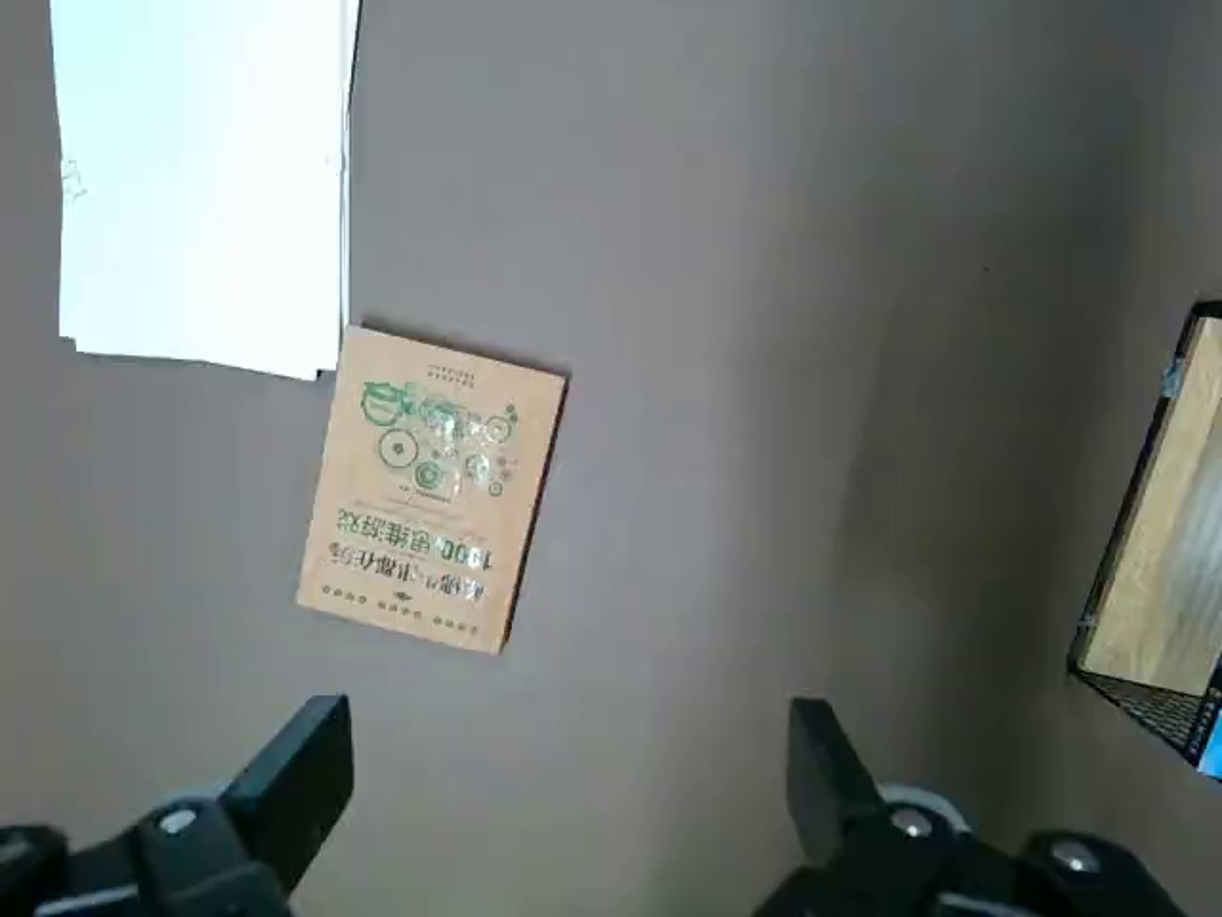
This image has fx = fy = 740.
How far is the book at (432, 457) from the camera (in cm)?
60.2
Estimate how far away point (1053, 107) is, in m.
0.529
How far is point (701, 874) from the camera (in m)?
0.636
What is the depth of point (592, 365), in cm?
57.2
